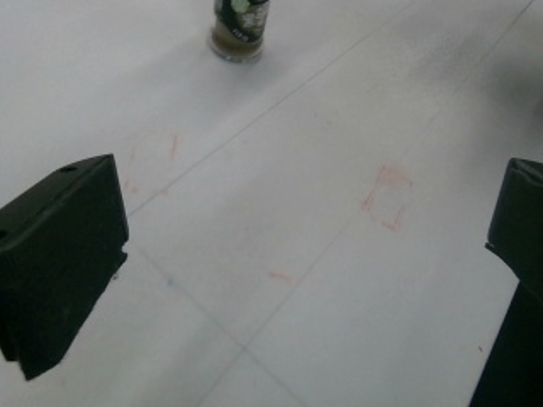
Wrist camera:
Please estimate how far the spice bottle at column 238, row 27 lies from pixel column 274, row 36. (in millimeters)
57 millimeters

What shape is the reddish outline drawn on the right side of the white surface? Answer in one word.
Rectangle

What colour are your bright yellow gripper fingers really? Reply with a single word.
Black

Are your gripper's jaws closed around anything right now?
No, the jaws are apart with nothing held between them.

